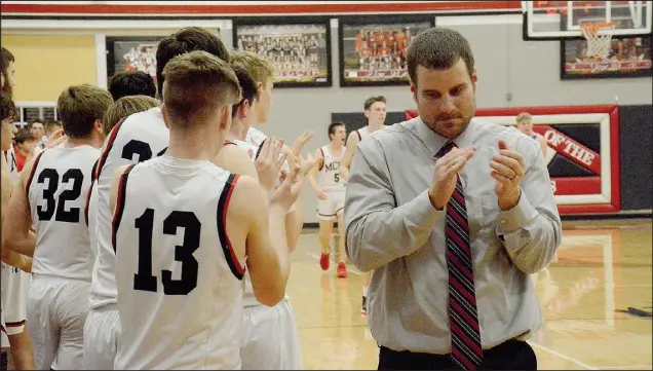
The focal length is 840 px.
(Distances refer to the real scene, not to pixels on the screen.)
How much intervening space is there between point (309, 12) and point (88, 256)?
11.9 meters

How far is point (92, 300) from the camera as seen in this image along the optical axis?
3.13 meters

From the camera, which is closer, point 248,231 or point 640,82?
point 248,231

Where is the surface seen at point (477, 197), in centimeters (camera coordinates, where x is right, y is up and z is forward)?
(47, -4, 260)

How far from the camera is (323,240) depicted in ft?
34.9

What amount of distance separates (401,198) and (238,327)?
68cm

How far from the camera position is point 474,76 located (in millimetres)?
2670

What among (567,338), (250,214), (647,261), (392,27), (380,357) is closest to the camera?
(250,214)

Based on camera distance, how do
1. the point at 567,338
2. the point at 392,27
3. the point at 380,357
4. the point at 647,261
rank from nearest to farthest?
the point at 380,357, the point at 567,338, the point at 647,261, the point at 392,27

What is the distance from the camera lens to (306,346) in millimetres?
6789

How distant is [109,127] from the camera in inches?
141

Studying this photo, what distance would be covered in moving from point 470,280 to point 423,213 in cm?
28

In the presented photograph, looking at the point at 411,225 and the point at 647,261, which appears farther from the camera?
the point at 647,261

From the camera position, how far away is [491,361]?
2.56 meters

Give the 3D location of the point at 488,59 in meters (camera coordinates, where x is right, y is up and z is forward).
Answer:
(2.97, 2.32, 15.45)

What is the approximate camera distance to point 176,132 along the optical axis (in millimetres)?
2279

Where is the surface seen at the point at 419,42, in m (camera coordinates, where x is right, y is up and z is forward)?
(0.29, 0.45, 2.66)

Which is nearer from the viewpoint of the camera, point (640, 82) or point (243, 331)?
point (243, 331)

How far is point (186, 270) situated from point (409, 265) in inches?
29.3

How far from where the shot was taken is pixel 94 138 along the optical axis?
4016 millimetres

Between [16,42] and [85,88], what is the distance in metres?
11.8

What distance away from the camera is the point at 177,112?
225cm

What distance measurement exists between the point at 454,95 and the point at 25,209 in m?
2.25
